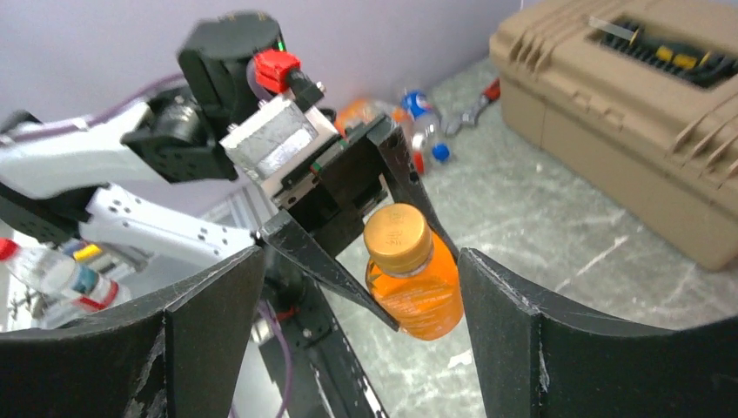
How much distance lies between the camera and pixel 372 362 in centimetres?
54.5

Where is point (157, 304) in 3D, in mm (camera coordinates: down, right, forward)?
(22, -50, 86)

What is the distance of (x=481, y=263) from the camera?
0.12 m

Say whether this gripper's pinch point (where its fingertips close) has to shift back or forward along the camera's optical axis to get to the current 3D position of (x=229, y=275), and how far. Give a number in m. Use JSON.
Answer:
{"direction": "back", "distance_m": 0.034}

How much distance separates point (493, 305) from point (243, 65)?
210mm

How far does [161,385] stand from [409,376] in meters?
0.49

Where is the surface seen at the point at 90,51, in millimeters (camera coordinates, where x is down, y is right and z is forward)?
(-219, -404, 527)

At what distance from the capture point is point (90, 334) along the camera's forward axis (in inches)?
2.42

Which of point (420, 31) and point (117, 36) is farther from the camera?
point (420, 31)

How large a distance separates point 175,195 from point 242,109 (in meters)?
0.58

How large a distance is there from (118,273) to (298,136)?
782 millimetres

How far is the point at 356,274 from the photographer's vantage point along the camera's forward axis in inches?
24.95

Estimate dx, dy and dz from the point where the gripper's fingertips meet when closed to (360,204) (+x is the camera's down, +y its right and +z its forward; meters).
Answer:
(-0.021, -0.006, 0.136)

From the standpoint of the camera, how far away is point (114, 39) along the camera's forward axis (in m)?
0.53

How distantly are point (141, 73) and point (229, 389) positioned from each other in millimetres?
613

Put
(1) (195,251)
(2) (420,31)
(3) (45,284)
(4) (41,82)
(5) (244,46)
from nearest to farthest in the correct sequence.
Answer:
(5) (244,46) → (1) (195,251) → (4) (41,82) → (3) (45,284) → (2) (420,31)

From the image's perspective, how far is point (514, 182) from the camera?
66.1cm

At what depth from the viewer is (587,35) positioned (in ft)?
1.67

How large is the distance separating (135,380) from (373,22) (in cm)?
75.1

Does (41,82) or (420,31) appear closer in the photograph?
(41,82)

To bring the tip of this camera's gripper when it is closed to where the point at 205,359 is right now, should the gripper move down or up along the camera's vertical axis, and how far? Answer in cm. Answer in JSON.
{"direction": "down", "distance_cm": 2.1}

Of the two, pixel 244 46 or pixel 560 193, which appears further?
pixel 560 193

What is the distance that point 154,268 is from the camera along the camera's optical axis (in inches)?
29.77

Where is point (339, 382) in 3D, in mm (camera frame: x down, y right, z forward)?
(251, -51, 538)

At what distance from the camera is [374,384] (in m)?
0.53

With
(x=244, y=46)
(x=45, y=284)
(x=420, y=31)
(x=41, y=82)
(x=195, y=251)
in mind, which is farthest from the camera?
(x=420, y=31)

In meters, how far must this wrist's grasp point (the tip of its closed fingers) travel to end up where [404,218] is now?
0.09
